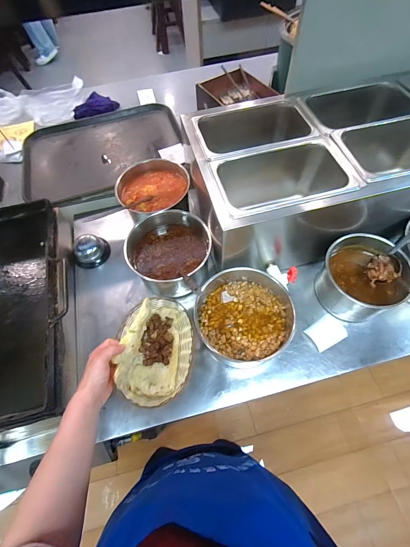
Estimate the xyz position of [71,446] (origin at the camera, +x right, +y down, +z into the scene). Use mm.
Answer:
(-185, 239, 399)

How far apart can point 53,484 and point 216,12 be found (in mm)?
1765

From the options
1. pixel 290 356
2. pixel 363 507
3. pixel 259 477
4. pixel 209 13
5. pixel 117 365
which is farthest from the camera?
pixel 209 13

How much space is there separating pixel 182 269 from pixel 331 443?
0.998m

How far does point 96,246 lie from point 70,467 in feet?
1.545

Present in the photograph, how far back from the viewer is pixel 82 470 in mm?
397

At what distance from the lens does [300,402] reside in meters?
1.221

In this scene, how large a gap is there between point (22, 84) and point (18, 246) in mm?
2143

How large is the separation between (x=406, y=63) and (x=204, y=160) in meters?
1.182

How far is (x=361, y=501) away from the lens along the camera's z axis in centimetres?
101.3

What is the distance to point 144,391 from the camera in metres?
0.548

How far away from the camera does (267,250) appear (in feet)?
2.284

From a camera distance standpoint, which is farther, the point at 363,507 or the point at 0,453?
the point at 363,507

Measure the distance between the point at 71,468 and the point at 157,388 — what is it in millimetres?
191

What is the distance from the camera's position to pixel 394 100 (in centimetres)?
67.4

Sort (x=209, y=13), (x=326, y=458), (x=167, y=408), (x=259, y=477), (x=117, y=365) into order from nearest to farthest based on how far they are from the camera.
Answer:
(x=259, y=477)
(x=117, y=365)
(x=167, y=408)
(x=326, y=458)
(x=209, y=13)

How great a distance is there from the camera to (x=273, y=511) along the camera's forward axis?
31.3cm

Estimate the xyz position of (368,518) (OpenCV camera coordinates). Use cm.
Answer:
(54.7, 81.9, 98.8)

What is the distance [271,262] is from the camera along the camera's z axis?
70.3 centimetres

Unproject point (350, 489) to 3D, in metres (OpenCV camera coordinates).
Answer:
(0.513, 0.758, 1.036)

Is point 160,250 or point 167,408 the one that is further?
point 160,250

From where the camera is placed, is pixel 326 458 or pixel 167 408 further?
pixel 326 458

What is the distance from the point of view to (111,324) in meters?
0.636
